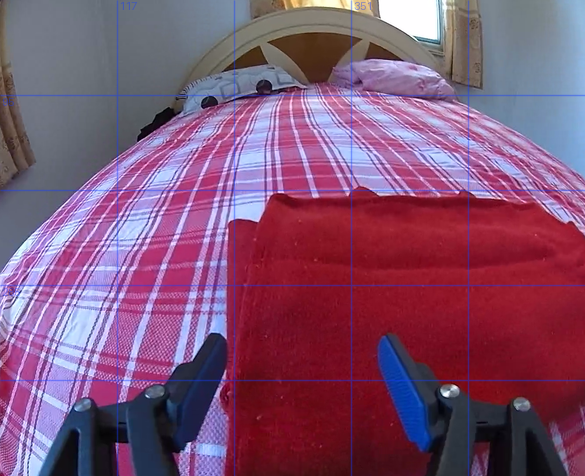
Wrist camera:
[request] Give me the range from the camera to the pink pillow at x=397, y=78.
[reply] 41.7 inches.
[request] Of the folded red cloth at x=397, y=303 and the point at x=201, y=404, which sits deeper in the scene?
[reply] The folded red cloth at x=397, y=303.
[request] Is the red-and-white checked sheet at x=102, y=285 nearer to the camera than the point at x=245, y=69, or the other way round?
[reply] The red-and-white checked sheet at x=102, y=285.
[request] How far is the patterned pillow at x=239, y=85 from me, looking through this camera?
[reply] 44.2 inches.
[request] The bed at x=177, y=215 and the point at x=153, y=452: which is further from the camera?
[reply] The bed at x=177, y=215.
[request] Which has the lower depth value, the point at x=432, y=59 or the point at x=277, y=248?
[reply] The point at x=277, y=248.
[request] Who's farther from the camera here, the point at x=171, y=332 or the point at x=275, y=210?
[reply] The point at x=275, y=210.
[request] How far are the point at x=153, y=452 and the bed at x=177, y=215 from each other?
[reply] 12.5 inches.
